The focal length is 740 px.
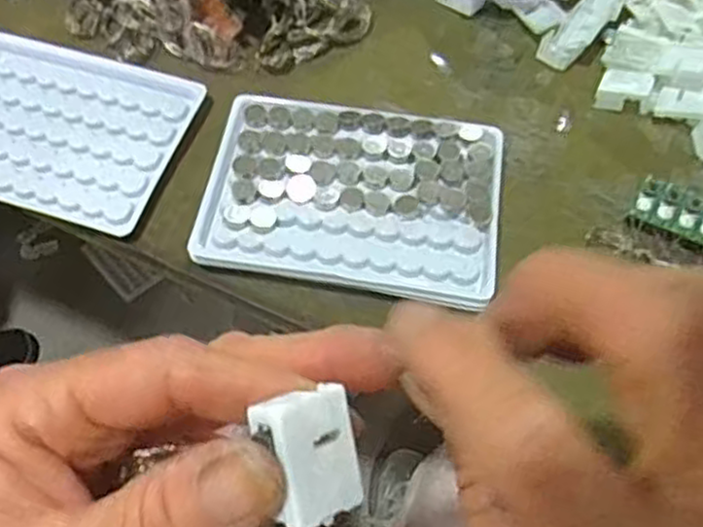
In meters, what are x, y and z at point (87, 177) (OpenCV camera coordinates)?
(-0.124, -0.041, 0.343)

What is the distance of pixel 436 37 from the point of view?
1.336 feet

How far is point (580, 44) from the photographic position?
1.277 feet

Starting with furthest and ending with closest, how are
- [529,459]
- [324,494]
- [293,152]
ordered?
1. [293,152]
2. [324,494]
3. [529,459]

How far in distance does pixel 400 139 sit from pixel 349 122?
0.083 feet

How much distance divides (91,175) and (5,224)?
2.964 feet

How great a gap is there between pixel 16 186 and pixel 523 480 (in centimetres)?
28.8

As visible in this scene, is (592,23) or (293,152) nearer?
(293,152)

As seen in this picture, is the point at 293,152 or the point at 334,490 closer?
the point at 334,490

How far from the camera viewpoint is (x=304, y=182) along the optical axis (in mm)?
333

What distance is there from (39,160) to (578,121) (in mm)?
267

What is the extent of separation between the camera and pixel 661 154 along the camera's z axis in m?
0.372

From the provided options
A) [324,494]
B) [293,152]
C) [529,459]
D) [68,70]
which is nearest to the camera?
[529,459]

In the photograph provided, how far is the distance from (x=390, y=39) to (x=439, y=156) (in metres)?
0.097

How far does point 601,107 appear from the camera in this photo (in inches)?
15.04

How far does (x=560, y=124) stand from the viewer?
380 mm

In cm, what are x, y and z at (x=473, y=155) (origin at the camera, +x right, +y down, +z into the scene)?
(5.6, -5.0, 34.3)

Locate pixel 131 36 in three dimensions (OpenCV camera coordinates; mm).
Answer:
(-118, -122, 391)

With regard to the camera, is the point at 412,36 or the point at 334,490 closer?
the point at 334,490

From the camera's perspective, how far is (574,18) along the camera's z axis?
0.401 metres

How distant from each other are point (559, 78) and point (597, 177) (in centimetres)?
6.3

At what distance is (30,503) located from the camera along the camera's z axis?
16.1 centimetres

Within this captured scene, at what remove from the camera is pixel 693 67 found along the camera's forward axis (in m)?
0.364
